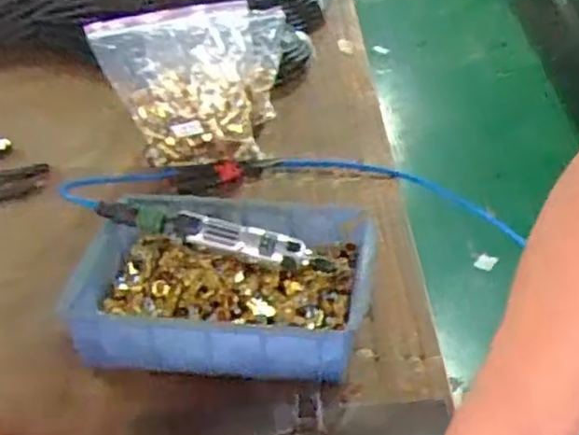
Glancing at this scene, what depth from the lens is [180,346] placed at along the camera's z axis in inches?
27.29

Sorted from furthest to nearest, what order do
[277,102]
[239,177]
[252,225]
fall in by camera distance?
[277,102]
[239,177]
[252,225]

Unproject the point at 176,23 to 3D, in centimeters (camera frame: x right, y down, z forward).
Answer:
(-13.9, -24.0, 91.1)

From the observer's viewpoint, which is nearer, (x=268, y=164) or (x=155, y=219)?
(x=155, y=219)

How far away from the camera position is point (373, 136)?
1170mm

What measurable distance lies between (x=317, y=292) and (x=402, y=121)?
5.844 feet

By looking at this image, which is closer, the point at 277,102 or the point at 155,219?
the point at 155,219

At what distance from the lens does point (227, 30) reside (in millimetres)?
921

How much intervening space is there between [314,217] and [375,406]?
24.4 cm

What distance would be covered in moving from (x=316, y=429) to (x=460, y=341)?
47.48 inches

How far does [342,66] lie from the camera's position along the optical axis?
1290 millimetres

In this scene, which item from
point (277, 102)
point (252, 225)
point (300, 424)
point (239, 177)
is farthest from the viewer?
point (277, 102)

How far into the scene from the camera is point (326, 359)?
677mm

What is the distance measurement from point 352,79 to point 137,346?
73.5 centimetres

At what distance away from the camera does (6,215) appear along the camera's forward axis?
0.949 metres

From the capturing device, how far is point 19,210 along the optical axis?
0.963 metres

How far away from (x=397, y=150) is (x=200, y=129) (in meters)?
1.565

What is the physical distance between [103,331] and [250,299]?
15.4cm

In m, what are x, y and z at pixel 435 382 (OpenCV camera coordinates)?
(0.149, 0.167, 0.709)

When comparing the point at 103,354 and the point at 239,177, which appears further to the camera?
the point at 239,177

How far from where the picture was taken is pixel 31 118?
1086mm

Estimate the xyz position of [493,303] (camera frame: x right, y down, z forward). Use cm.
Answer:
(56.0, 23.6, 191.6)

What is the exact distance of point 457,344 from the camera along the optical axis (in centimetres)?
177.1
